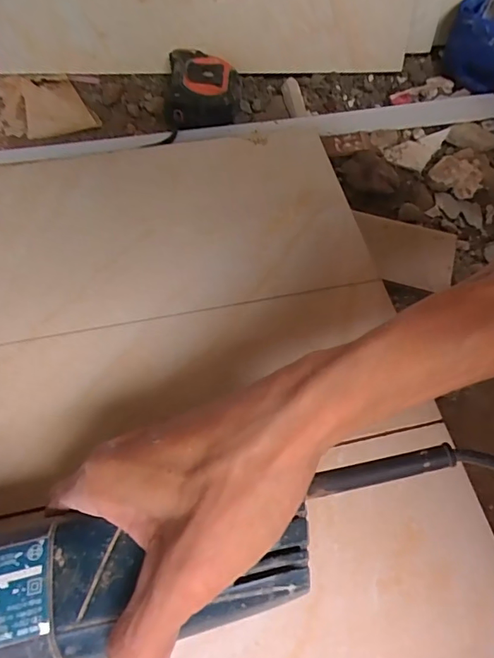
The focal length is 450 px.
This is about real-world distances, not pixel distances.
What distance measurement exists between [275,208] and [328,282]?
0.086m

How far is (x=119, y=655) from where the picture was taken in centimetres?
16.0

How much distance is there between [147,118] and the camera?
1.699ft

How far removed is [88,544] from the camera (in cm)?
18.9

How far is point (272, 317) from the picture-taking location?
0.333m

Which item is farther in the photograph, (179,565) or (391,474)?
(391,474)

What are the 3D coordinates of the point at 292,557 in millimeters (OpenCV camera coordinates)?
(20, 98, 190)

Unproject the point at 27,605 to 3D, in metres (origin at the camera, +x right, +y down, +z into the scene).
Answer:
(-0.088, 0.111, 0.179)

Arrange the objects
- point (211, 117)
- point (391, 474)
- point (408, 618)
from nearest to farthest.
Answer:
point (391, 474)
point (408, 618)
point (211, 117)

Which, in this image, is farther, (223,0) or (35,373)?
(223,0)

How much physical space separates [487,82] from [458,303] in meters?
0.500

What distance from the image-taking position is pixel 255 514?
0.546 ft

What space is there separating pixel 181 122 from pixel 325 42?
23.7 centimetres

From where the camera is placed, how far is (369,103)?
576 millimetres

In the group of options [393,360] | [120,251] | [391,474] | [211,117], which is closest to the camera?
[393,360]

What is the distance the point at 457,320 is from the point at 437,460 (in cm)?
7.0

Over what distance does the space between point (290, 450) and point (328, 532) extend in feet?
0.399

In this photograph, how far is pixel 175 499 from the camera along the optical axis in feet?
0.576

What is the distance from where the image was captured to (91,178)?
40.0cm

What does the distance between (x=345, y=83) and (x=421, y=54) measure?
0.146 metres

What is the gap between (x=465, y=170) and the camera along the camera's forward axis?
1.659 feet

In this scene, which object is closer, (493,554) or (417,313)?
(417,313)

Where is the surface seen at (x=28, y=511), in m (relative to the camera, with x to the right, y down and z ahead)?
(-0.131, 0.109, 0.266)
